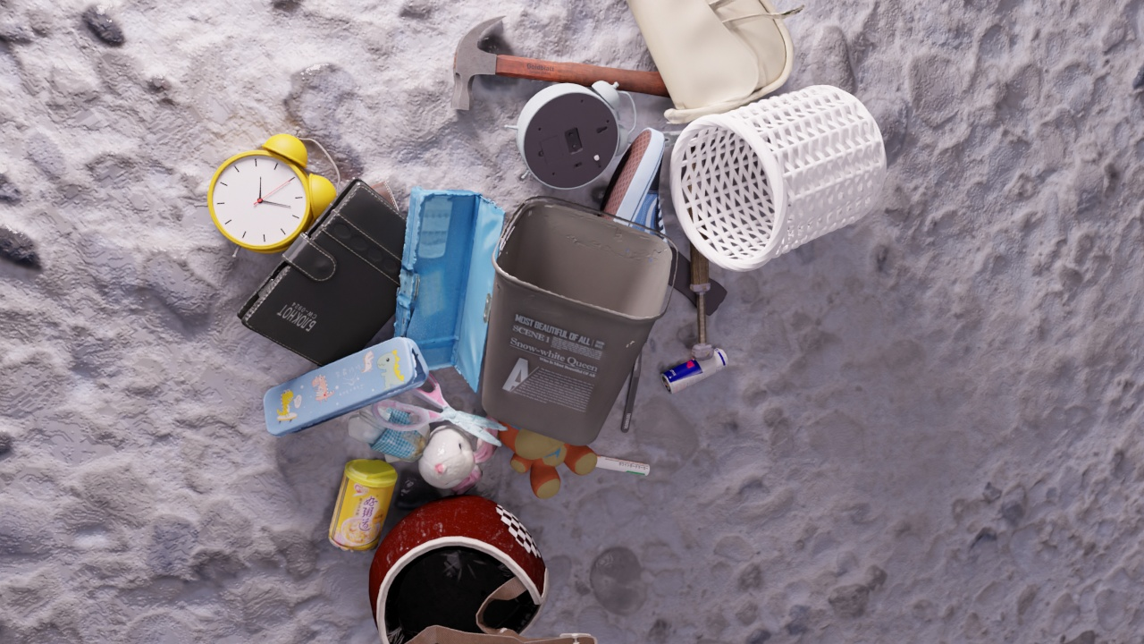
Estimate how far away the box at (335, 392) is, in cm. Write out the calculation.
Edge pixels: (264, 416), (423, 357)
True span ~ 20.2 cm
Span in pixels = sqrt((423 - 264)**2 + (416 - 357)**2) = 170 px
Focal length ~ 820 px
Depth = focal length * true span / span in pixels = 820 * 20.2 / 170 = 97.4 cm
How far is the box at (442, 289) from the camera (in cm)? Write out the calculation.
Edge pixels: (459, 190), (432, 370)
True span ~ 21.5 cm
Span in pixels = sqrt((459 - 432)**2 + (370 - 190)**2) = 182 px
Depth = focal length * true span / span in pixels = 820 * 21.5 / 182 = 96.9 cm
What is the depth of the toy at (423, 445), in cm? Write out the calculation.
Edge pixels: (358, 411), (480, 478)
True span ~ 17.6 cm
Span in pixels = sqrt((480 - 358)**2 + (478 - 411)**2) = 139 px
Depth = focal length * true span / span in pixels = 820 * 17.6 / 139 = 103.8 cm
